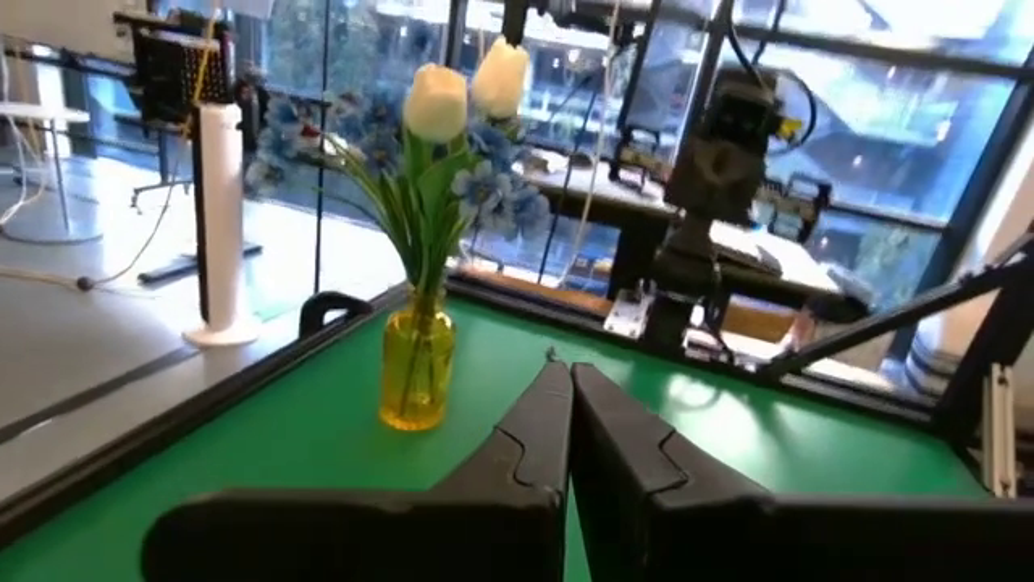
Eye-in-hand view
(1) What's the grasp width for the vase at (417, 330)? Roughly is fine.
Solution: About 6 cm.
